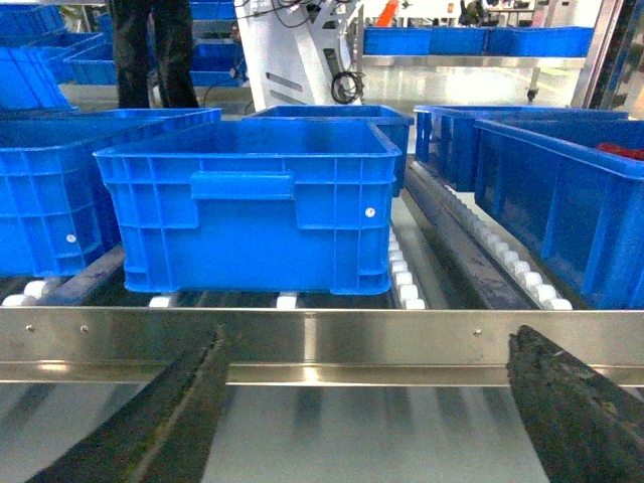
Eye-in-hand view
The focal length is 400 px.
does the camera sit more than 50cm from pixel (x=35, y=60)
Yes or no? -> Yes
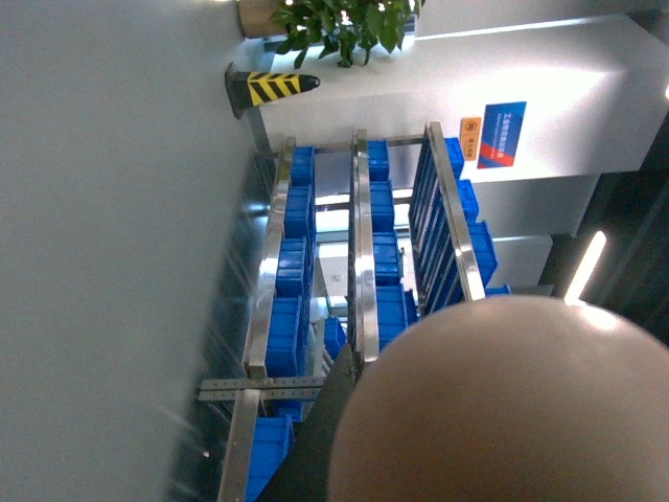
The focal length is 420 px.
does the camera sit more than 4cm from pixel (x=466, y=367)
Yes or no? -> Yes
